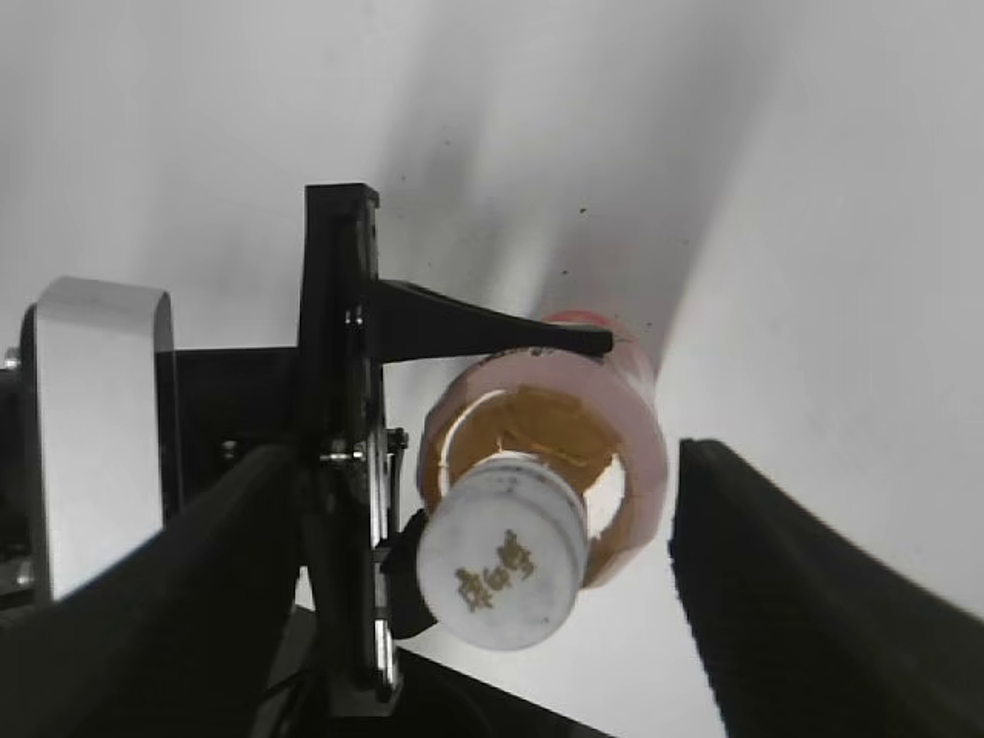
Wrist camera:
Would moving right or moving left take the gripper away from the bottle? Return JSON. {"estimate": "left"}
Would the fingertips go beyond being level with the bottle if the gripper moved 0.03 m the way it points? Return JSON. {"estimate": true}
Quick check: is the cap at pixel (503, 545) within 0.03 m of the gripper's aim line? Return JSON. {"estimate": true}
